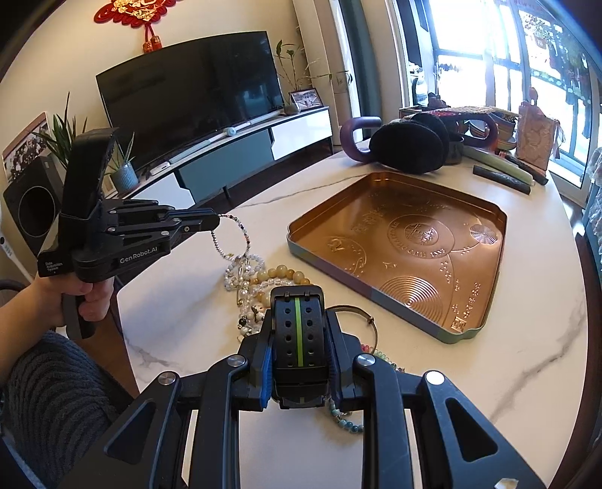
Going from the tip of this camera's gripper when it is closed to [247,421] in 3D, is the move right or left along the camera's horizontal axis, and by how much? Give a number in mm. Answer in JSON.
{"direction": "left", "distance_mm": 43}

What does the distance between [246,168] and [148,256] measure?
4.011ft

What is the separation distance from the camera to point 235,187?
4.160ft

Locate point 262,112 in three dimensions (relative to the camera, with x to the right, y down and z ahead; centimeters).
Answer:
(-24.4, -93.2, 128.7)

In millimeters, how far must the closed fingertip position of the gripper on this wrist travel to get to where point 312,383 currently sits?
44

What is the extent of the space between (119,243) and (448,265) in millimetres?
316

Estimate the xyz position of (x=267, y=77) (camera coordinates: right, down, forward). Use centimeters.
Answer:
(-21.1, -117.2, 117.7)

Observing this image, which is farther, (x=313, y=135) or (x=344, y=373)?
(x=313, y=135)

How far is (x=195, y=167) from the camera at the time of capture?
3.368ft

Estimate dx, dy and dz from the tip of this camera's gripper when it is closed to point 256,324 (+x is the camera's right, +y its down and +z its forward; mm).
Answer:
(-42, 28, 82)

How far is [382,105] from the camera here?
67.64 inches

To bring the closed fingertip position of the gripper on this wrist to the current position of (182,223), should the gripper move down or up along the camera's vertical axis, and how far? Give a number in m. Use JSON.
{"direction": "up", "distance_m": 0.066}

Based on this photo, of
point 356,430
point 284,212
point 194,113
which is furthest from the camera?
point 194,113

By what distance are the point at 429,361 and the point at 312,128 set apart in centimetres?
162.0

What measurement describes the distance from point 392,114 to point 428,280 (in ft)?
6.988

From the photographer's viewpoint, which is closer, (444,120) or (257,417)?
(257,417)

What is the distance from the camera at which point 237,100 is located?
114.2 centimetres

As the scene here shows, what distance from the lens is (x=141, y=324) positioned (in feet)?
0.789

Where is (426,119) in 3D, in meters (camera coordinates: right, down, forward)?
(0.245, -0.263, 0.339)

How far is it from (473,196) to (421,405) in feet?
1.154

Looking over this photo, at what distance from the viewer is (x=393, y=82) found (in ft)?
4.878

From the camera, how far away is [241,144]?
3.778 ft

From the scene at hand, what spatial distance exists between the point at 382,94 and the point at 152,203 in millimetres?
2204

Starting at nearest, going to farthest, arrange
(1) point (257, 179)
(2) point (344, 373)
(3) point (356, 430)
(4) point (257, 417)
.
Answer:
(2) point (344, 373) → (3) point (356, 430) → (4) point (257, 417) → (1) point (257, 179)

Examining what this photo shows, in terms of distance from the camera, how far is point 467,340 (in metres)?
0.156

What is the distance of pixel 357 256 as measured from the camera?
26.1cm

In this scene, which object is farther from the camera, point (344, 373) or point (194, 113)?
point (194, 113)
